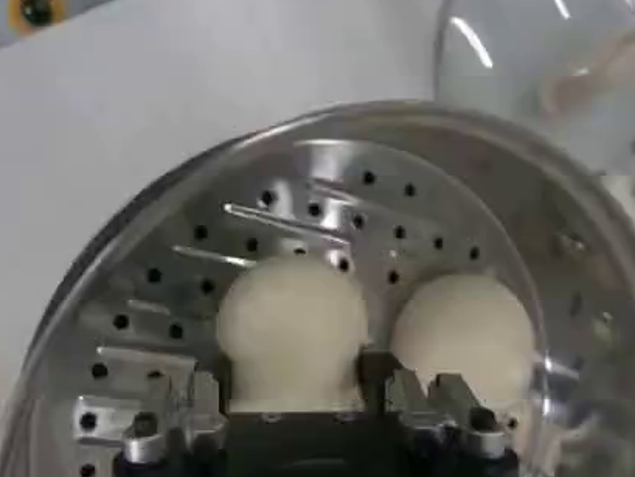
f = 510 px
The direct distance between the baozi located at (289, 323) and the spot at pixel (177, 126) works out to 9 inches.
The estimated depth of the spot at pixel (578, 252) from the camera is 10 inches.
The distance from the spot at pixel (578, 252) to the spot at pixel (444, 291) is 3 inches.
